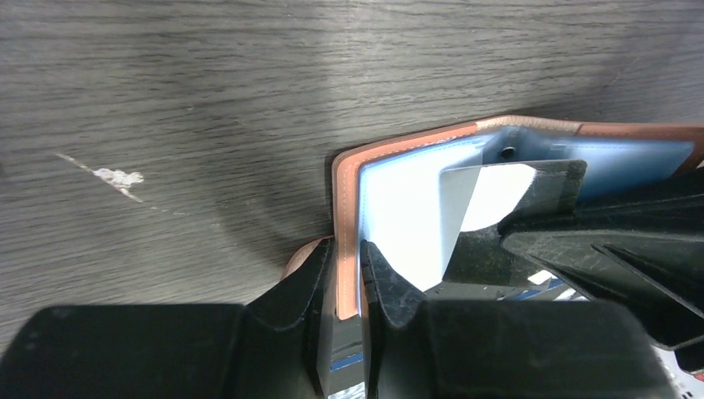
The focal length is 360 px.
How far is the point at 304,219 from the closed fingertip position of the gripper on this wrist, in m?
0.023

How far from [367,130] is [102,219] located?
0.278 feet

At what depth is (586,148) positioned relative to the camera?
0.450 feet

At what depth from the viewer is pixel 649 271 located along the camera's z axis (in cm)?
14.0

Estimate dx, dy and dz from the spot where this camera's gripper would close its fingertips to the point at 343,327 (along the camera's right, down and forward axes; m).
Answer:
(-0.002, 0.055, 0.056)

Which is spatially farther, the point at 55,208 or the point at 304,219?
the point at 304,219

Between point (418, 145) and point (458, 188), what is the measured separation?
0.030 meters

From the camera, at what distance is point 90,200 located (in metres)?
0.098

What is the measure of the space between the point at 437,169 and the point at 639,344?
0.368ft

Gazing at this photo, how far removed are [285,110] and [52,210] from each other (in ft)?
0.225

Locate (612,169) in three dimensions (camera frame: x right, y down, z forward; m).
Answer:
(0.104, -0.012, 0.141)

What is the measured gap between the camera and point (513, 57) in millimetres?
124

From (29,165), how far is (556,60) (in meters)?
0.168

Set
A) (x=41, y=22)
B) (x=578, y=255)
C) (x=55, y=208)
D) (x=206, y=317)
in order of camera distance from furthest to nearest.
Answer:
(x=578, y=255) > (x=55, y=208) > (x=41, y=22) > (x=206, y=317)

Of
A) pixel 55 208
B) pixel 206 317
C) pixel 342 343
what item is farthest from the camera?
pixel 342 343

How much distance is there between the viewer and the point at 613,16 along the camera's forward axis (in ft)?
0.425

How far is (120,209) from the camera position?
10.4 cm

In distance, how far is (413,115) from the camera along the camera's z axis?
0.406 feet

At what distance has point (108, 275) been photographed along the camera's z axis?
0.117m

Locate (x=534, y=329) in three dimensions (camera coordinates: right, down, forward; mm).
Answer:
(17, 12, 33)

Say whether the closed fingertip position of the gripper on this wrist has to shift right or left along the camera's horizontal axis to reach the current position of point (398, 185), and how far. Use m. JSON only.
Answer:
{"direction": "right", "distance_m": 0.021}

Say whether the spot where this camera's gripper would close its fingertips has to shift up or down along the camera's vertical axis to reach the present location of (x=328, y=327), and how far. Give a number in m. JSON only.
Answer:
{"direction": "down", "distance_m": 0.022}

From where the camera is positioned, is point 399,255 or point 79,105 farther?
point 399,255

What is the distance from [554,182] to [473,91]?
5.2 cm

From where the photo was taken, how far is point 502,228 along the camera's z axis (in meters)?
0.163

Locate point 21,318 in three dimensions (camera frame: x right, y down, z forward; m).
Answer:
(-0.107, 0.038, 0.115)

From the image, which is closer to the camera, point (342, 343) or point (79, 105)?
point (79, 105)
